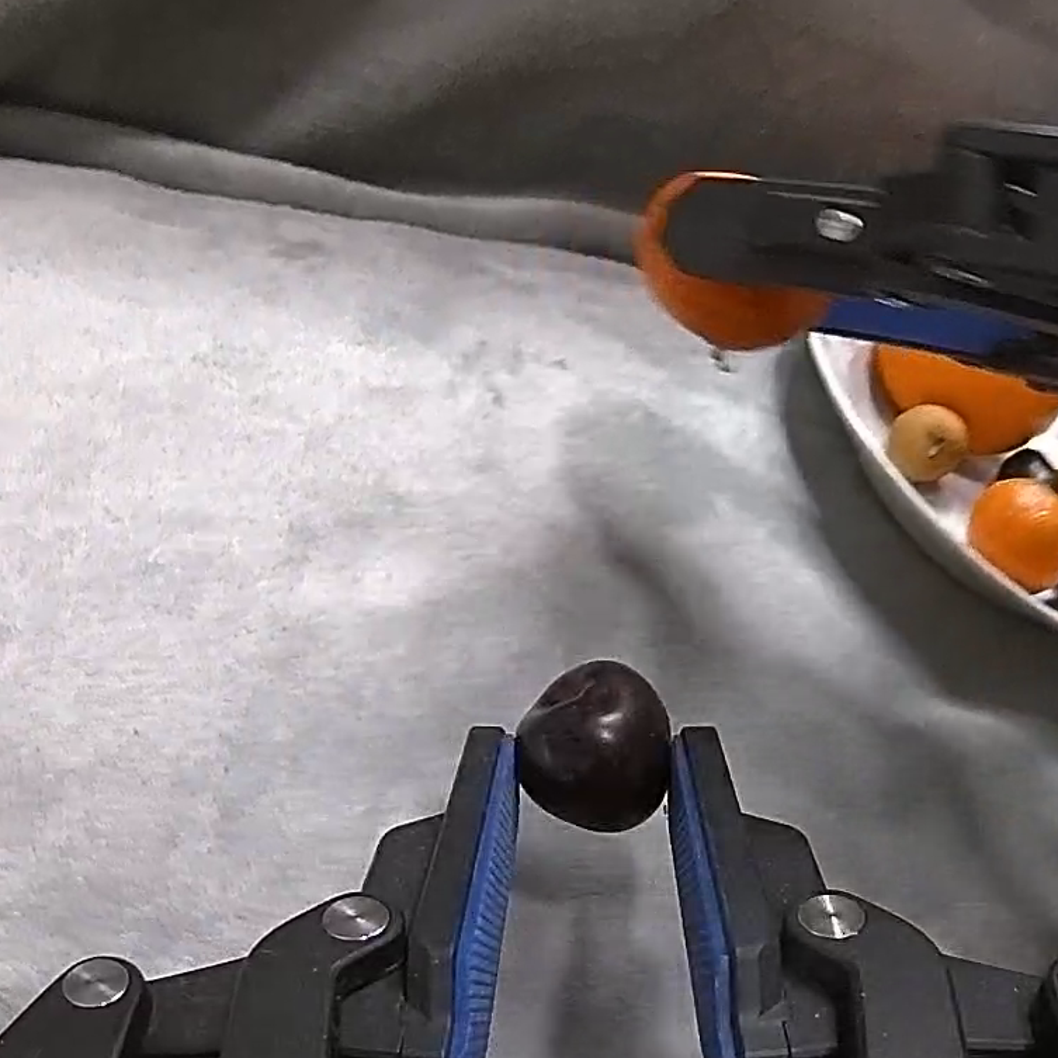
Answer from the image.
- In the actual world, the dark cherry at pixel column 597, row 735 is how far from the large orange at pixel column 738, row 316? (in centimeters)
- 8.7 centimeters
- Not the length, the width: how wide is the dark cherry at pixel column 597, row 735? (in centimeters)
- 2.1 centimeters
- I'd like to know which is nearer the camera: the dark cherry at pixel column 597, row 735 or the large orange at pixel column 738, row 316.
- the dark cherry
